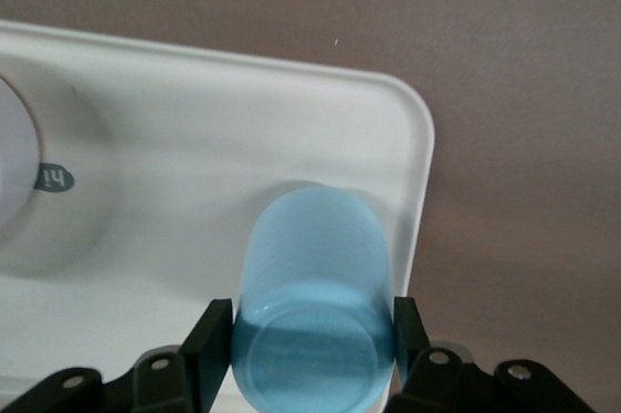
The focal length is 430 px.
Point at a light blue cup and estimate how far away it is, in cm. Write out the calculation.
Pixel: (313, 330)
Edge pixels: (241, 301), (391, 301)
Size in the image = 391 - 241 = 150 px
Actual size ≈ 5.2 cm
Depth = focal length · actual size / size in the image = 430 · 5.2 / 150 = 14.9 cm
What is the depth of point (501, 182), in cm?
24.2
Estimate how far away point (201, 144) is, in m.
0.227
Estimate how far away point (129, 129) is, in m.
0.223
